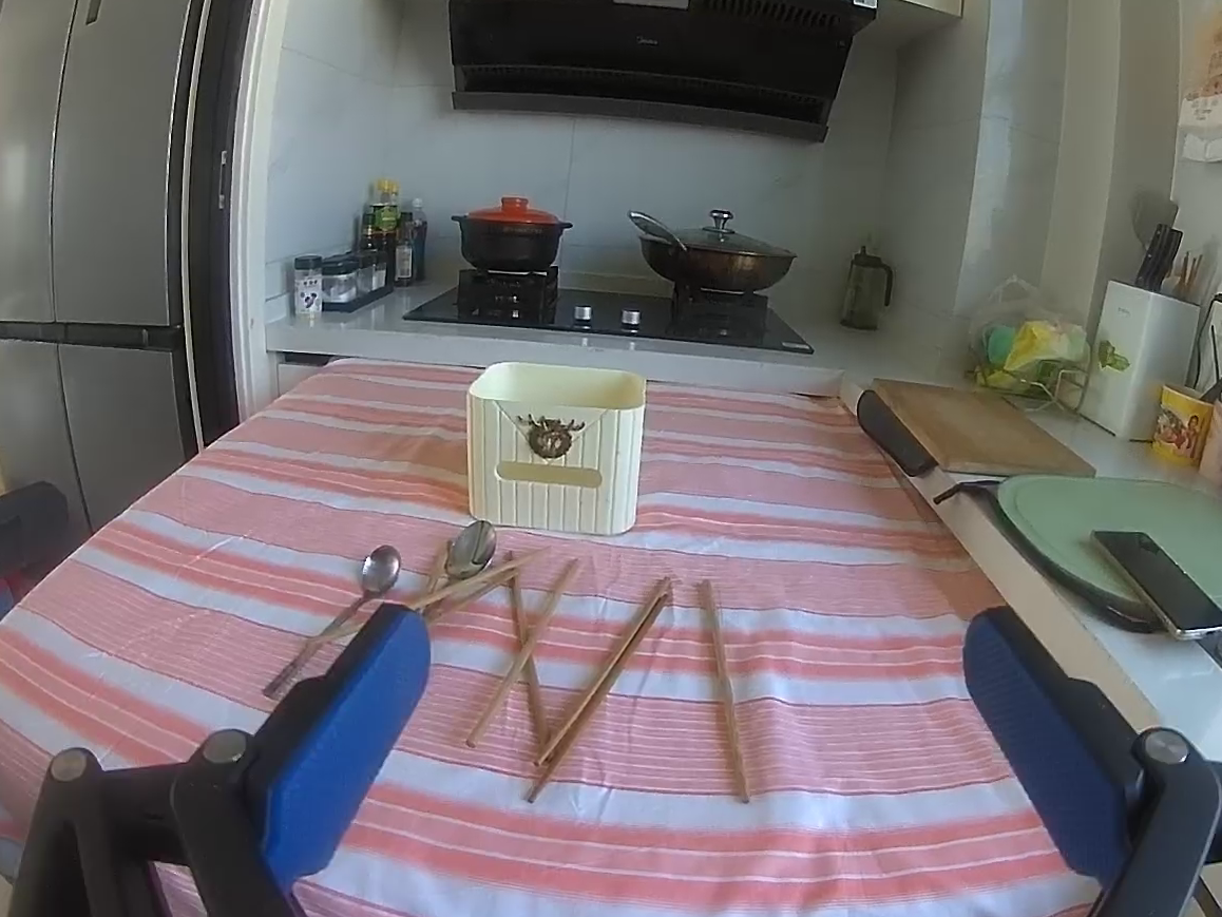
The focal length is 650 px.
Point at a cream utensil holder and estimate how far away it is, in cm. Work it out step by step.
Pixel: (556, 447)
Opposite edges: (467, 440), (640, 455)
Apparent span = sqrt((640 - 467)^2 + (455 - 440)^2) = 174 px
Actual span: about 15.7 cm
Depth = focal length * actual span / apparent span = 650 * 15.7 / 174 = 58.6 cm
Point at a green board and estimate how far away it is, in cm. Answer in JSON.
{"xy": [1074, 516], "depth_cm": 55.9}
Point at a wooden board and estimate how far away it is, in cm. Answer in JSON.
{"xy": [978, 431], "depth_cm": 77.2}
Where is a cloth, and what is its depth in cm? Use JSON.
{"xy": [810, 848], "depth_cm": 28.9}
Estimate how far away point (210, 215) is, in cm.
82.5
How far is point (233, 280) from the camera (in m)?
0.874
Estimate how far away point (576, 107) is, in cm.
135.0
